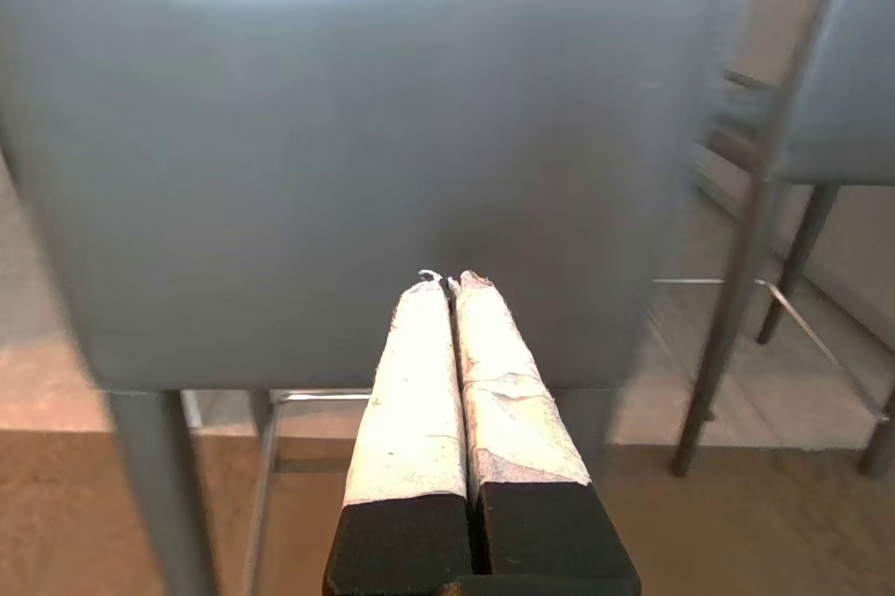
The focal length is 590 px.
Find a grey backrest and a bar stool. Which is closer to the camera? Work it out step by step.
Grey backrest: pixel (274, 153), depth ≈ 30.0 cm
Bar stool: pixel (862, 123), depth ≈ 71.9 cm
Comparison: 30.0 < 71.9
Answer: grey backrest
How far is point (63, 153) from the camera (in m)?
0.298
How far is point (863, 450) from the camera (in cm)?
103.7
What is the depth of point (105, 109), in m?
0.286
